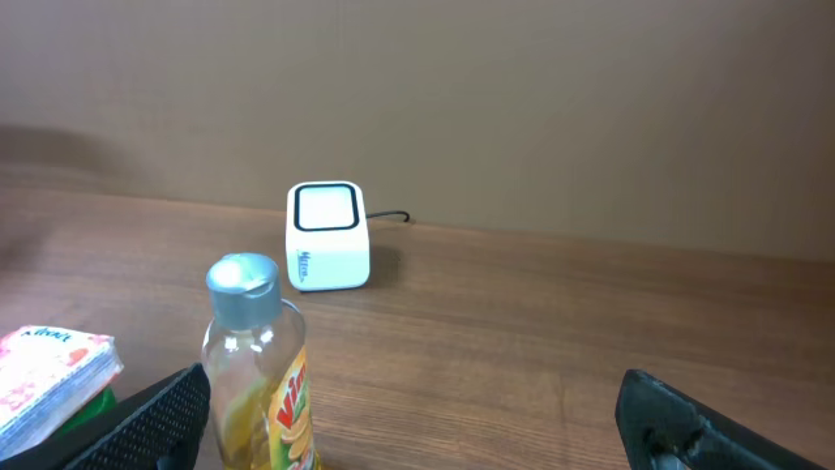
Horizontally, the gripper falls on this side of the pink-and-white packet at [59, 363] in the photo: right
On the horizontal axis of the image, the white scanner at [329, 256] is positioned relative to the gripper on the left.
Pushing the pink-and-white packet at [59, 363] to the white scanner at [329, 256] moves it, in depth from the camera, farther
the on-screen vertical direction for getting the pink-and-white packet at [59, 363] to the white scanner at [329, 256] is up
